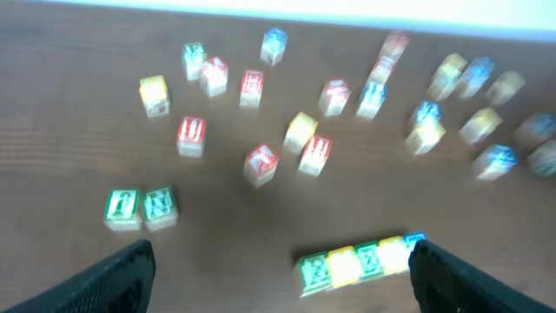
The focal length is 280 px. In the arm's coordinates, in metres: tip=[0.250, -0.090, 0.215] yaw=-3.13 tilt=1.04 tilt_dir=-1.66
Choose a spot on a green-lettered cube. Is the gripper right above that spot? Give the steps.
Green-lettered cube: pixel (159, 203)
Where the gripper would land: (238, 310)
Gap right in the image ≈ -0.094 m
Gap up in the image ≈ 0.097 m
Image right, in the arm's axes = (cos(yaw), sin(yaw)) = (cos(-3.13), sin(-3.13)) = (-1.000, -0.012)
Image up, in the arm's axes = (-sin(yaw), cos(yaw)) = (0.012, -1.000)
Move = gap right * image right + gap up * image up = -0.094 * (-1.000, -0.012) + 0.097 * (0.012, -1.000) = (0.095, -0.096) m
Target = tip + move = (0.250, -0.090) + (0.095, -0.096) = (0.345, -0.186) m
Distance to move = sqrt(0.095^2 + (-0.096)^2) = 0.135 m
Lined up (within 0.02 m)? 0.135 >= 0.02, so no
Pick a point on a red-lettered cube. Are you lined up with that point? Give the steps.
Red-lettered cube: pixel (192, 137)
Where the gripper would land: (238, 310)
Gap right in the image ≈ -0.074 m
Gap up in the image ≈ 0.185 m
Image right, in the arm's axes = (cos(yaw), sin(yaw)) = (cos(-3.13), sin(-3.13)) = (-1.000, -0.012)
Image up, in the arm's axes = (-sin(yaw), cos(yaw)) = (0.012, -1.000)
Move = gap right * image right + gap up * image up = -0.074 * (-1.000, -0.012) + 0.185 * (0.012, -1.000) = (0.076, -0.184) m
Target = tip + move = (0.250, -0.090) + (0.076, -0.184) = (0.326, -0.274) m
Distance to move = sqrt(0.076^2 + (-0.184)^2) = 0.199 m
Lined up (within 0.02 m)? 0.199 >= 0.02, so no
